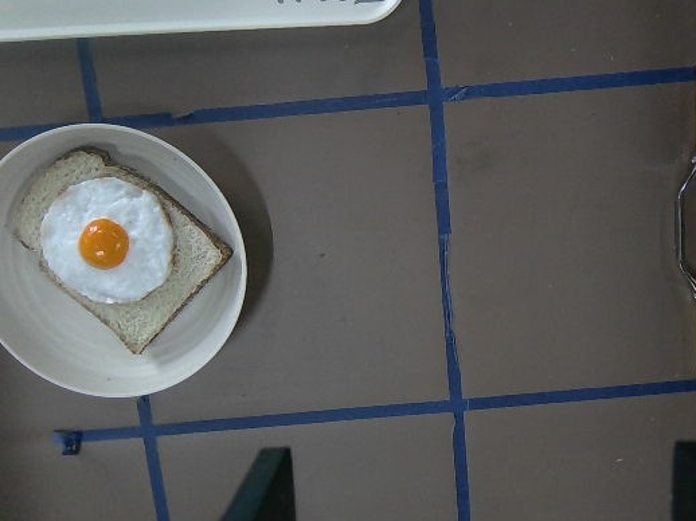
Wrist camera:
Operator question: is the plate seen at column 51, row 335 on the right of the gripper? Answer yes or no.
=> no
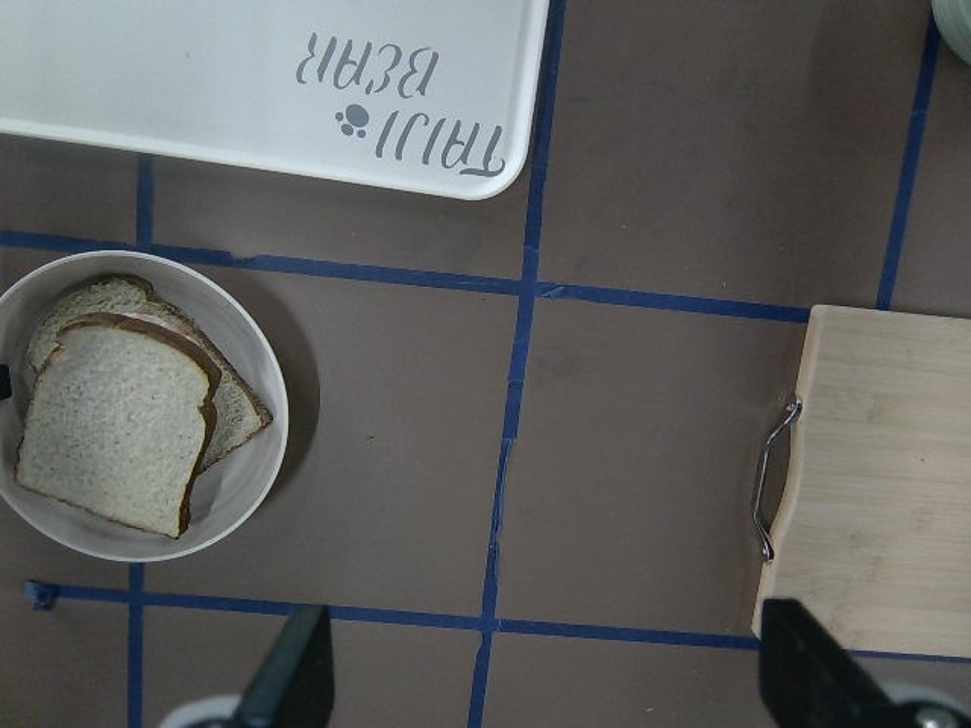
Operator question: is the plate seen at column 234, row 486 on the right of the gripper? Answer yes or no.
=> no
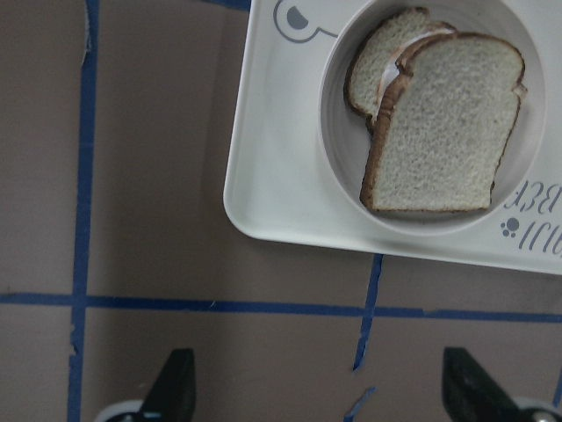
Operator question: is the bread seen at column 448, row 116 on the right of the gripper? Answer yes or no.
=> yes
